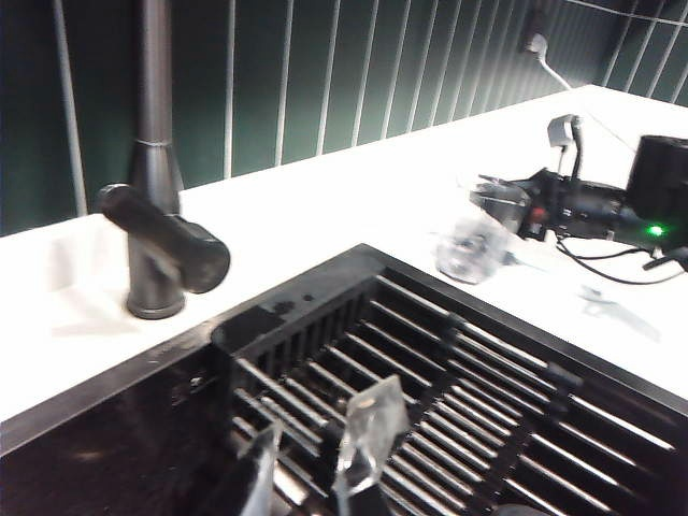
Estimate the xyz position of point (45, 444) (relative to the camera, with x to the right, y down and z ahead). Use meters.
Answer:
(-0.184, 0.111, 0.292)

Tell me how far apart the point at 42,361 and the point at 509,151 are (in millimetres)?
956

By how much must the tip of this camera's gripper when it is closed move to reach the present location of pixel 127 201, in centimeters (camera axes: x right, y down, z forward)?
(-11.8, -7.0, 18.1)

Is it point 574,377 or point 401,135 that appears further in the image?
point 401,135

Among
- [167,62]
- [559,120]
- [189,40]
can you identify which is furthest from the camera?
[559,120]

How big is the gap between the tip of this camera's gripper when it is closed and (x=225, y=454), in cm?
36.6

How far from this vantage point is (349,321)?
0.515m

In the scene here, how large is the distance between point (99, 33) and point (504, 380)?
1.463ft

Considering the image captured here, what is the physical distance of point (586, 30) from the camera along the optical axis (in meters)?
1.424

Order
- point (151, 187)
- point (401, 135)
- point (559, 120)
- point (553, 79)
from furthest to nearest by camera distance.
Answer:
1. point (553, 79)
2. point (401, 135)
3. point (559, 120)
4. point (151, 187)

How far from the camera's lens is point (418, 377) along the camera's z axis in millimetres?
488

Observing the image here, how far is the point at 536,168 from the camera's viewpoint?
973 millimetres

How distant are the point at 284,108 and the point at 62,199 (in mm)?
255

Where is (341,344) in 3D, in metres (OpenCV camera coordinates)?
(-0.013, 0.089, 0.509)

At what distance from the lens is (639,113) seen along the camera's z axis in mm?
1707

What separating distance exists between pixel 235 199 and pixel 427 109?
1.433 ft

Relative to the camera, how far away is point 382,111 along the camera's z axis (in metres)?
0.721

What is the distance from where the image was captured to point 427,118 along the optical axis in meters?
0.847

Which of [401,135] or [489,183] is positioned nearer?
[489,183]

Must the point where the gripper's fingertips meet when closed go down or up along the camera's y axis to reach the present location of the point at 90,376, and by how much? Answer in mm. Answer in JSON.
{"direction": "down", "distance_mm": 42}

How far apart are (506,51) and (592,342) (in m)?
0.738

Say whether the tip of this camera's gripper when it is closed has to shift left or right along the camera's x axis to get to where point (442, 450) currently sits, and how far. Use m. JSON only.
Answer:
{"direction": "right", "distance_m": 0.085}

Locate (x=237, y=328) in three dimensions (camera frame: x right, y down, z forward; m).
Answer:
(-0.094, 0.056, 0.396)

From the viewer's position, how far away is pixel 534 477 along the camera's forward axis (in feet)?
1.346

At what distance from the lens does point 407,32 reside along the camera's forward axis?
694mm

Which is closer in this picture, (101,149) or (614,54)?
(101,149)

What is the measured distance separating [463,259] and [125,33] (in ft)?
1.239
